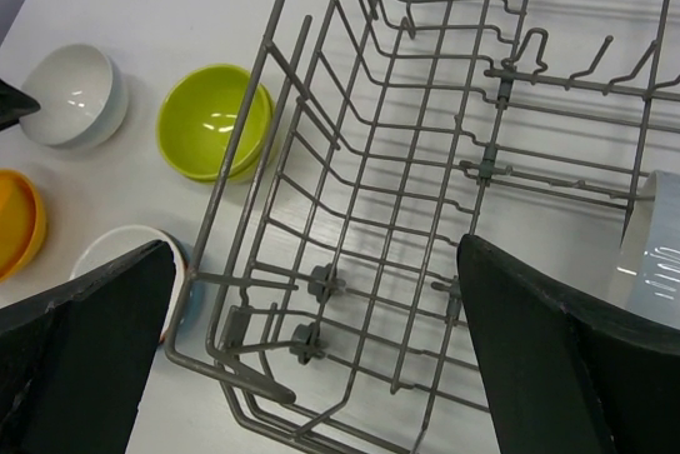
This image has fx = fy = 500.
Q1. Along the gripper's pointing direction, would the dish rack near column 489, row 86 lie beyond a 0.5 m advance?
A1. Nope

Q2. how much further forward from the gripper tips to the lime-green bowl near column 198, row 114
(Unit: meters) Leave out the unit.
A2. 0.284

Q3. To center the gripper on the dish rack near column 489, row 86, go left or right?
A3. right

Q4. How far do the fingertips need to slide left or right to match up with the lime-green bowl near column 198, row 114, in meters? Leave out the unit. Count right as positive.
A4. -0.126

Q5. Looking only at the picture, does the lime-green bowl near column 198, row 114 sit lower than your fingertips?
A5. Nope

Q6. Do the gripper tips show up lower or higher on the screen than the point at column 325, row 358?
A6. Higher

